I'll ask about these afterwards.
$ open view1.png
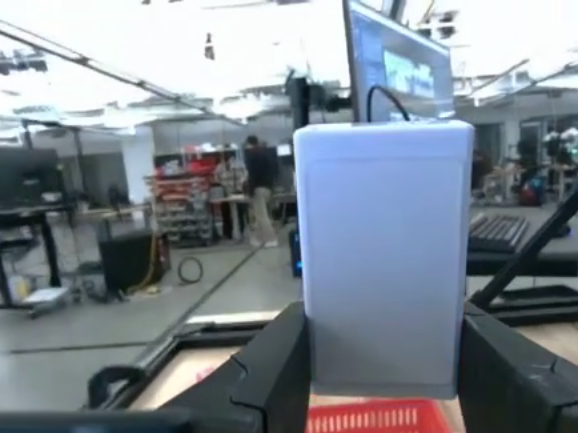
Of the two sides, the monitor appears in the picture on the left.
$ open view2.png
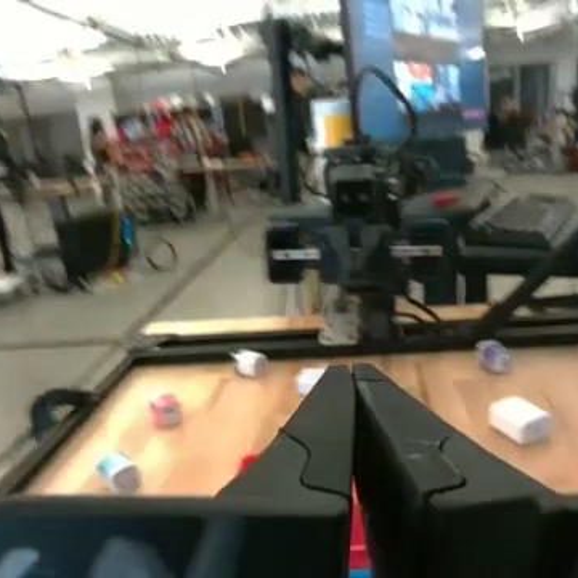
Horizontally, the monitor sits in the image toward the right.
